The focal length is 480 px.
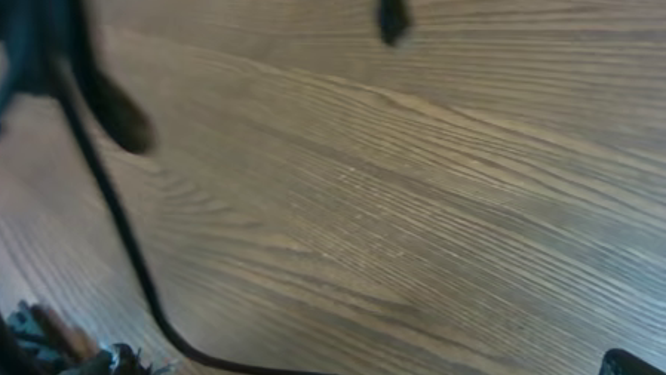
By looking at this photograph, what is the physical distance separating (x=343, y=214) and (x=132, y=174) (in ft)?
1.045

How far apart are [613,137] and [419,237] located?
156 millimetres

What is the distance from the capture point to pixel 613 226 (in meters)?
0.294

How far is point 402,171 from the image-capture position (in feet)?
1.312

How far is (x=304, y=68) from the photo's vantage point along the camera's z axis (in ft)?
1.738

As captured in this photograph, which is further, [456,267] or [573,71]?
[573,71]

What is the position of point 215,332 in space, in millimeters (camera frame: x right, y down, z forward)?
(-100, 126, 424)

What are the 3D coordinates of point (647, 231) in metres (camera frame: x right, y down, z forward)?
(0.197, 0.028, 0.283)

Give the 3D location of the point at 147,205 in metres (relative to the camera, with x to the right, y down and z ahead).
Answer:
(-0.206, 0.020, 0.559)

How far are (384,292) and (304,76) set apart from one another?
0.267 metres

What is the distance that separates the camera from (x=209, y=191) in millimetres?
514

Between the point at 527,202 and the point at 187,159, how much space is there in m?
0.381

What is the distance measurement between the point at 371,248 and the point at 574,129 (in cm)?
17.8

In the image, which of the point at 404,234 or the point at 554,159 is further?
the point at 404,234

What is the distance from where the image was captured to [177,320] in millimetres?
455

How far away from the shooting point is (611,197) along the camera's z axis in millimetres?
303

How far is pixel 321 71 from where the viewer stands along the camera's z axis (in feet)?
1.686

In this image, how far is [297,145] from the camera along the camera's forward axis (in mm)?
479

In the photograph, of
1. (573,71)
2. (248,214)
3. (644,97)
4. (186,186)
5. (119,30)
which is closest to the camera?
(644,97)

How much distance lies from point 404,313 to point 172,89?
45.6 centimetres

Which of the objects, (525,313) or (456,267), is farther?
(456,267)

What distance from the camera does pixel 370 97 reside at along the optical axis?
459 mm

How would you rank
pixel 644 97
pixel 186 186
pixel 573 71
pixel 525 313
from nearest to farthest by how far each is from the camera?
1. pixel 525 313
2. pixel 644 97
3. pixel 573 71
4. pixel 186 186
